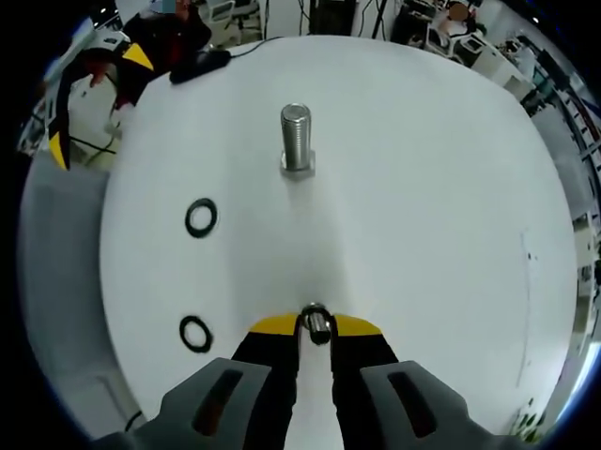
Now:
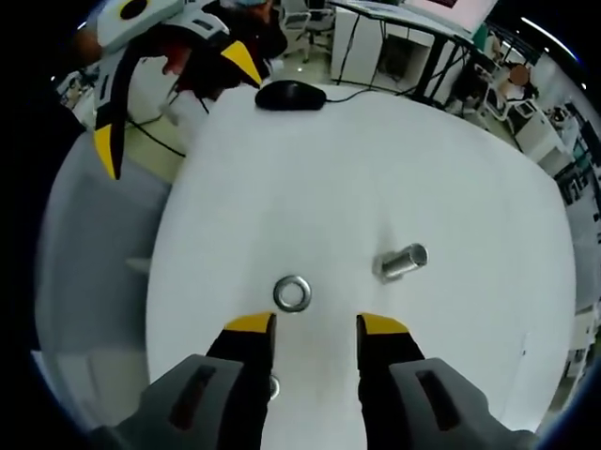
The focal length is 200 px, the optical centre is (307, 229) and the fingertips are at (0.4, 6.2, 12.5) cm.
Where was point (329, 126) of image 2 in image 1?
[236, 77]
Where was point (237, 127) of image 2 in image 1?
[158, 107]
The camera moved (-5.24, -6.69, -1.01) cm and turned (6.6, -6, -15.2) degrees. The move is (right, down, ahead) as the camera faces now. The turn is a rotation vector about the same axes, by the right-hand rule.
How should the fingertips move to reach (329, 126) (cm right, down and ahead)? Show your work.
In image 1: (236, 77)
Lens distortion: too large to triangulate
Depth by eye ≈ 25.1 cm
Right of the camera ≈ 3.0 cm
Down from the camera ≈ -14.4 cm
From the fingertips = (right, down, depth) - fingertips = (3.0, -14.4, 25.1) - (0.4, 6.2, 12.5) = (2.6, -20.6, 12.6) cm
Would the fingertips close on that exact spot? no
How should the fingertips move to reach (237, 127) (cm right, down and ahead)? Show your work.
In image 1: (158, 107)
Lens distortion: too large to triangulate
Depth by eye ≈ 25.3 cm
Right of the camera ≈ -10.3 cm
Down from the camera ≈ -15.0 cm
From the fingertips = (right, down, depth) - fingertips = (-10.3, -15.0, 25.3) - (0.4, 6.2, 12.5) = (-10.7, -21.2, 12.8) cm
Would the fingertips close on that exact spot? no
